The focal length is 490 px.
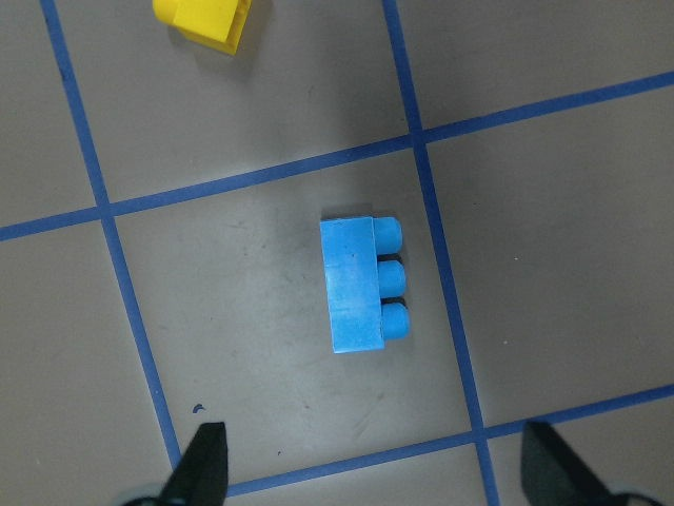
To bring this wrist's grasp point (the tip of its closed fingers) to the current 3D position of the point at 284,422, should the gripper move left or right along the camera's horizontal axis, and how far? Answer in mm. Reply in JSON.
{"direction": "left", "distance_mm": 56}

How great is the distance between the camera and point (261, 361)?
1.252ft

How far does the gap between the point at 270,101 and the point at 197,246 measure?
120mm

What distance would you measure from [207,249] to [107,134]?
111mm

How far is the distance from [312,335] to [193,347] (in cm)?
9.3

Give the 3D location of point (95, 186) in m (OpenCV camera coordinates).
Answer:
(-0.182, -0.051, 0.363)

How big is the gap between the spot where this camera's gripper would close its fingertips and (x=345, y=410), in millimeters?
237

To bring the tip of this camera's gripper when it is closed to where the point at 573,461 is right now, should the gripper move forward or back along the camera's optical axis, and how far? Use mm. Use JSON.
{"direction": "back", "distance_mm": 39}

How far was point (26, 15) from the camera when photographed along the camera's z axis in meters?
0.348

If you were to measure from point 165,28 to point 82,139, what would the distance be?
0.101m

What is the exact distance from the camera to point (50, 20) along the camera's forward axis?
0.348 m

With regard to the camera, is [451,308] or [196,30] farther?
[451,308]

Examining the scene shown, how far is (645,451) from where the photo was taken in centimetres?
39.6

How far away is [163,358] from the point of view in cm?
38.0

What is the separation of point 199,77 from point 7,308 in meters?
0.229

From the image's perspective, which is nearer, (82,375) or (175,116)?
(175,116)

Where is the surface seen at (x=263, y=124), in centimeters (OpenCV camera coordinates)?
(-5.6, -9.6, 36.0)

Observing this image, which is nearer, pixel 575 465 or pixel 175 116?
pixel 575 465

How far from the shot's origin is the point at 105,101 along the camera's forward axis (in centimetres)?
35.6

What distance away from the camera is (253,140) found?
0.361m

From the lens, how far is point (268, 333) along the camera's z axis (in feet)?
1.243

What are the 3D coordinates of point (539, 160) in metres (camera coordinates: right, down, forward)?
(0.150, -0.071, 0.367)

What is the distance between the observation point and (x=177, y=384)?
1.255 feet

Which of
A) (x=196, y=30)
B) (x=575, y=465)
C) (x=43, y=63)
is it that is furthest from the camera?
(x=43, y=63)

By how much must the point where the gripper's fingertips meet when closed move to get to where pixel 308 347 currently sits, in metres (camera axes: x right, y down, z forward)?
(-0.037, 0.014, 0.221)

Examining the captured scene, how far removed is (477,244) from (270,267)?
0.160 meters

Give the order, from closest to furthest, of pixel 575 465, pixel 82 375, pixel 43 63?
pixel 575 465 < pixel 43 63 < pixel 82 375
